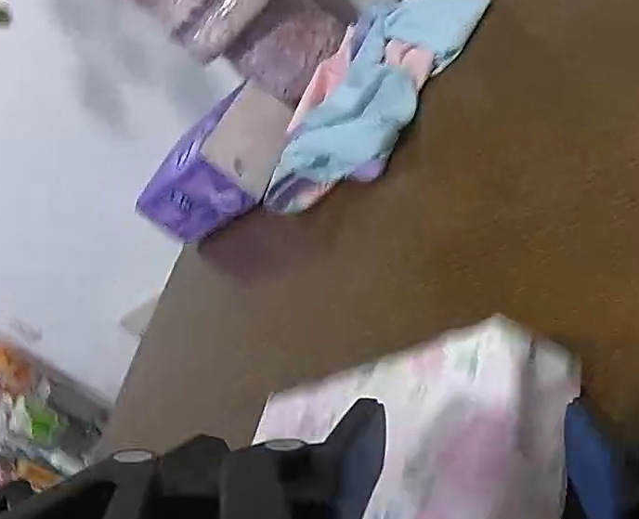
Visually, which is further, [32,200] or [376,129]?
[32,200]

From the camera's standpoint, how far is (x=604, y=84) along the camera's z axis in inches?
11.58

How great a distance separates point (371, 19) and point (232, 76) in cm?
30.7

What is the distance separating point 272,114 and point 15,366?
4.858ft

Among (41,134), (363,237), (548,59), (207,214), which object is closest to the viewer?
(548,59)

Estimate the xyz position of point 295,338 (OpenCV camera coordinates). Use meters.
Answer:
(-0.014, 0.043, 0.386)

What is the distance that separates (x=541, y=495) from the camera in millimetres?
158

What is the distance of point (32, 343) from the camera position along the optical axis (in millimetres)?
1729

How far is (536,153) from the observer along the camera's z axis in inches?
12.01

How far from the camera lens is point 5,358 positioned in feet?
5.783

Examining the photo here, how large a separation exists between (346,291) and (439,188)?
73mm

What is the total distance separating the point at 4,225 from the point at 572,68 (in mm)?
1216

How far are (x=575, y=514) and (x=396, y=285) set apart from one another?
0.583ft

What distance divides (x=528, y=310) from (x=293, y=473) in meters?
0.172

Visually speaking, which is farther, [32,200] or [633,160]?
[32,200]

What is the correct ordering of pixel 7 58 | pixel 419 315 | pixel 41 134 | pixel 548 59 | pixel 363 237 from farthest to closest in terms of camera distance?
pixel 41 134
pixel 7 58
pixel 363 237
pixel 548 59
pixel 419 315

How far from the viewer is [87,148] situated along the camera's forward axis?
1.010 m

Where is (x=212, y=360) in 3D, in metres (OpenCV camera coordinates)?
(-0.074, 0.067, 0.465)

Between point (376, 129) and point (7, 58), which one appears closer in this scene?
point (376, 129)

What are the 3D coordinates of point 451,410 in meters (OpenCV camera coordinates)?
(0.033, 0.039, 0.173)

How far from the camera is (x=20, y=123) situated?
1020 mm

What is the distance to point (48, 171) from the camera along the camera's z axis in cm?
109.4

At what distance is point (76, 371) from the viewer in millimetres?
1784
